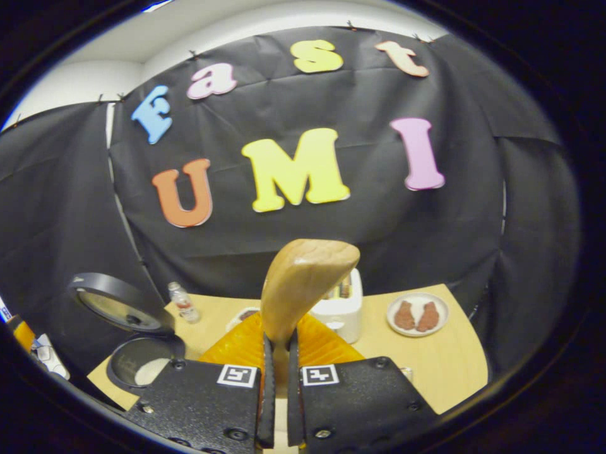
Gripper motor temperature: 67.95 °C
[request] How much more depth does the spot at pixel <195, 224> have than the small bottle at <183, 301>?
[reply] 237 mm
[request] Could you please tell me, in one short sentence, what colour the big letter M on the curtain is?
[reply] The letter M is yellow.
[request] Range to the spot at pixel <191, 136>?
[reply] 693 mm
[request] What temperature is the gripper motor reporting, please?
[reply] 67.95 °C
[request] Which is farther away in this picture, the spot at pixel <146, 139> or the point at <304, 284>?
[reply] The spot at pixel <146, 139>
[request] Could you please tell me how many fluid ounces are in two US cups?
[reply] 16 US fluid ounces
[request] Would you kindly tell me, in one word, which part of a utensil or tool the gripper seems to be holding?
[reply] Handle
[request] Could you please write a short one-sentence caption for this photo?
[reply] A robot gripper works over a table in front of a dark curtain decorated with large letters.
